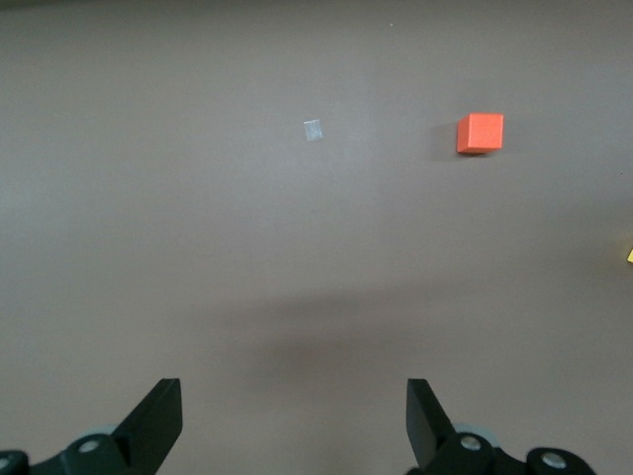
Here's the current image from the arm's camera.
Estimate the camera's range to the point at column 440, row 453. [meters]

about 0.104 m

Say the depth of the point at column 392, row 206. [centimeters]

about 59.8 cm

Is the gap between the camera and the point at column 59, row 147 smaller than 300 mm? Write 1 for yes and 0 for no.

0

